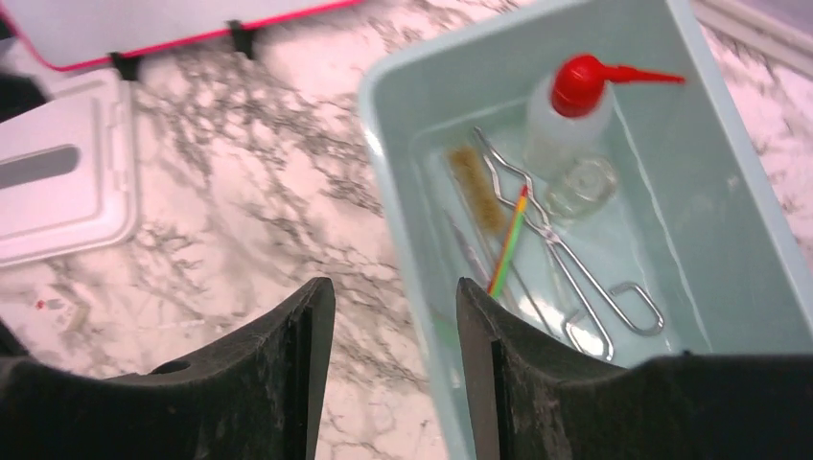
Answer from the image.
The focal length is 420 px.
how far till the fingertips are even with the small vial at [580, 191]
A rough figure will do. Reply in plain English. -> It's 14 cm.
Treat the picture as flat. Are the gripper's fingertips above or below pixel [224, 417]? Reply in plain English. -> In the picture, the gripper's fingertips are above pixel [224, 417].
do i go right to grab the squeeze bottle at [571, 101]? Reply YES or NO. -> YES.
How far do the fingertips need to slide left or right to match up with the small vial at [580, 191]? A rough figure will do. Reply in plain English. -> For the small vial at [580, 191]: 13 cm right.
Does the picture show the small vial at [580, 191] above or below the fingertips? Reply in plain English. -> The small vial at [580, 191] appears above the fingertips in the picture.
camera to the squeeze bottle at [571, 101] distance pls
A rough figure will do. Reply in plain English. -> 27 cm.
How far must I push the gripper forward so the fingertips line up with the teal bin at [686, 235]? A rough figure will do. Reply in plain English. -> Estimated 11 cm.
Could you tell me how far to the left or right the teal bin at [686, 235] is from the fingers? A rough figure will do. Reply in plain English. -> 21 cm right, more or less.
